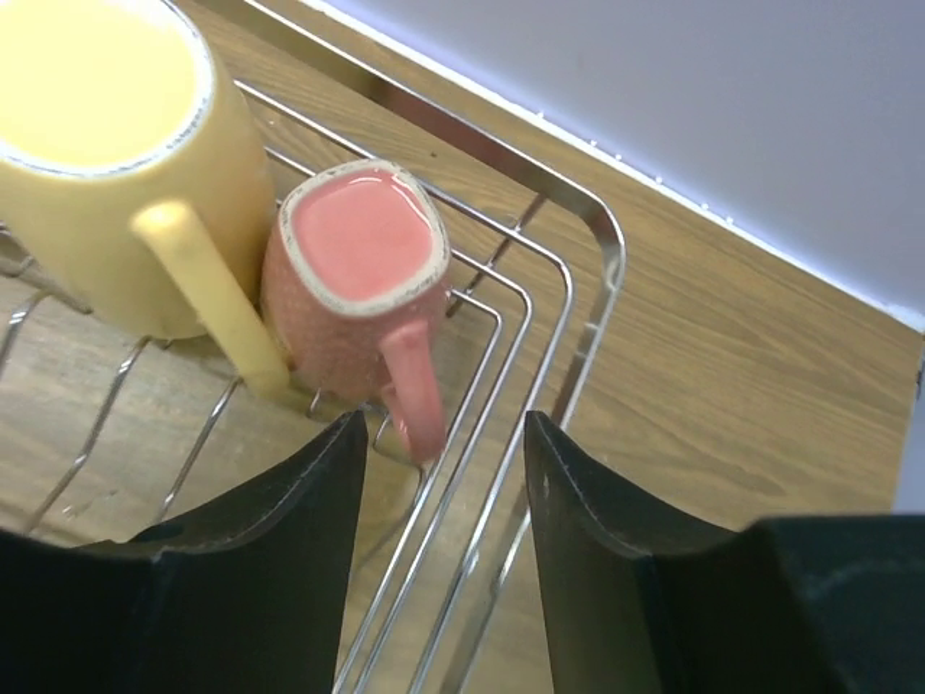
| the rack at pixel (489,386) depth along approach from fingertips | 8 cm |
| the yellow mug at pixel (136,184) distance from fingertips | 9 cm |
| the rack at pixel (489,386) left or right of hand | right |
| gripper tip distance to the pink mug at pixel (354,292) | 4 cm |
